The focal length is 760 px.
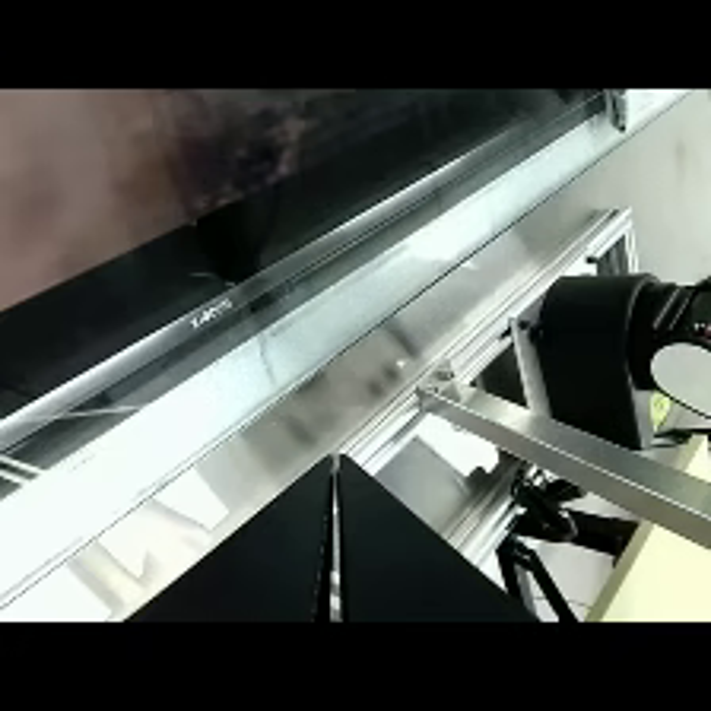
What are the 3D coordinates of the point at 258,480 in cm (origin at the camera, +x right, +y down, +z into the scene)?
(-4.0, 6.3, 42.1)

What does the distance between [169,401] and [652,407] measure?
1.289ft

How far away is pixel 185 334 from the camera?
0.38 meters

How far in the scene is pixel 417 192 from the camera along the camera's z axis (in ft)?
1.67

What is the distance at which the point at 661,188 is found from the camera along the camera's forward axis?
0.82 meters

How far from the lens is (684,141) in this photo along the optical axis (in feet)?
2.82

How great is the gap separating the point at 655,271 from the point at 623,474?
53.6 centimetres

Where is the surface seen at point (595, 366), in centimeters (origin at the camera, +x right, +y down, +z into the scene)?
(19.8, -0.1, 57.3)

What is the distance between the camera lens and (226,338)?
0.40 meters

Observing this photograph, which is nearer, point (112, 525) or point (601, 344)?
point (112, 525)

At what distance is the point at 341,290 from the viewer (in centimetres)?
45.9

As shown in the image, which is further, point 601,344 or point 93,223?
point 601,344

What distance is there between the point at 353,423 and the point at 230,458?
99mm

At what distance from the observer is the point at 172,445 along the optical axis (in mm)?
378

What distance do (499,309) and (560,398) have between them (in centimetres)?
9.5

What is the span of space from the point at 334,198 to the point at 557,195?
28.3cm

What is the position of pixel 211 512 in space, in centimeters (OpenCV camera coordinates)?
(-6.3, 7.6, 39.8)

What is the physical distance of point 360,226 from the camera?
0.47m

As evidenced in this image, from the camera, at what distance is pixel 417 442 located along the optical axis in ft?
1.69

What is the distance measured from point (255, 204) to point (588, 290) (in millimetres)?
300
